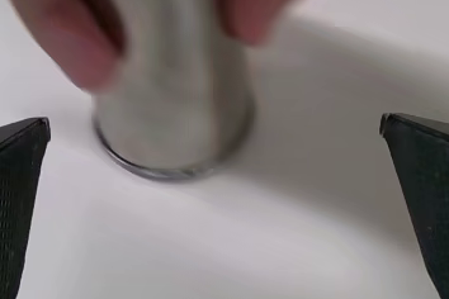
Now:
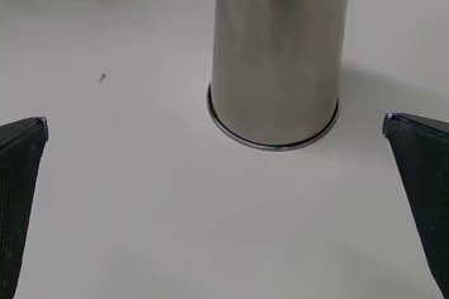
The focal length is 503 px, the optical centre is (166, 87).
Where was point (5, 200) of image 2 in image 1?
on the gripper
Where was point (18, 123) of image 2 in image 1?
on the gripper
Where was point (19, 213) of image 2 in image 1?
on the gripper
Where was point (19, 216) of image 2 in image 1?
on the gripper
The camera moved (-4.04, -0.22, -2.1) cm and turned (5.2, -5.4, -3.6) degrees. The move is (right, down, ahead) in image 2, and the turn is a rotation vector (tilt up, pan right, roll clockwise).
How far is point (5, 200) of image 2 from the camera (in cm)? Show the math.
Match in image 1: it moves with the camera, so can't triangulate
Estimated depth ≈ 7.9 cm
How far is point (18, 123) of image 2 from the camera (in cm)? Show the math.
Match in image 1: it moves with the camera, so can't triangulate
Estimated depth ≈ 9.8 cm
